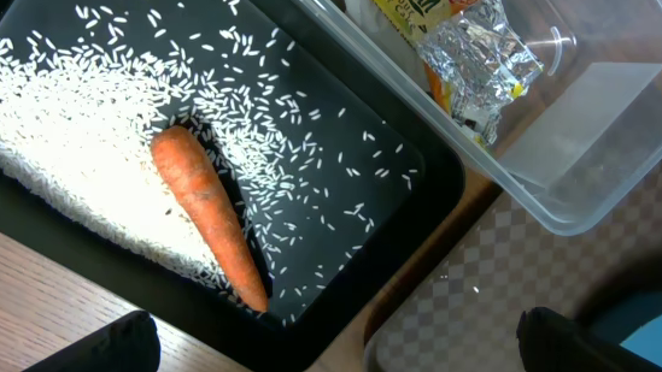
> What's the spatial distance between the surface at 119,349 and the black tray at 345,217? Roughly is fine.
0.20 m
> Estimate how far from the lens the black tray at 345,217 is. Roughly is fine.
0.27 m
> Next: the crumpled wrapper at 466,35 or the surface at 461,341, which is closer to the camera?
The crumpled wrapper at 466,35
> What's the depth to the orange carrot at 206,217? Roughly is fine.
0.23 m
> Guess how far the surface at 416,43 is from the lens. Roughly is fine.
0.23 m
> Looking at this photo, what's the depth of the surface at 194,52? Roughly is fine.
0.23 m
> Is the gap between the camera and the surface at 371,189 smaller than 0.2 m?
No
